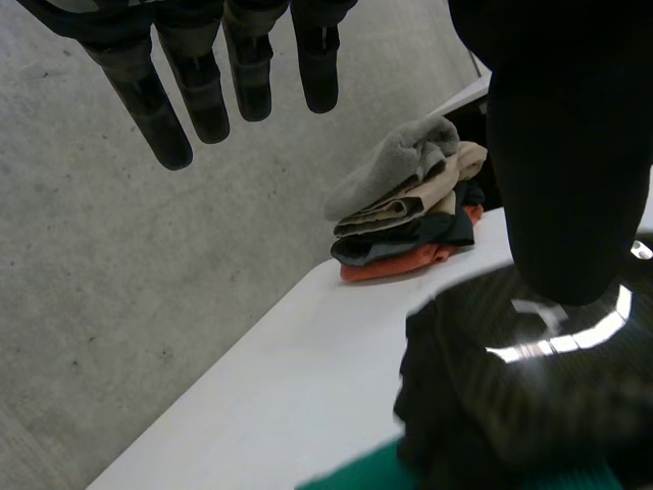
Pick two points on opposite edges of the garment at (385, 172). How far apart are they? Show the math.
True size ~ 24.5 cm
Opposite edges: (329, 219), (449, 121)
Size in the image = sqrt((449 - 329)**2 + (219 - 121)**2) = 155 px
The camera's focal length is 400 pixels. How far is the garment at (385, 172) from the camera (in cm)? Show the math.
Distance from the camera = focal length * true size / size in the image = 400 * 24.5 / 155 = 63.2 cm
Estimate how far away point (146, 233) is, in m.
0.71
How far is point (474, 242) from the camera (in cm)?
63.6
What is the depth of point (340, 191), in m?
0.67
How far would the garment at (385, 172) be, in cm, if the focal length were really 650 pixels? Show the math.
Distance from the camera = focal length * true size / size in the image = 650 * 24.5 / 155 = 102.7 cm
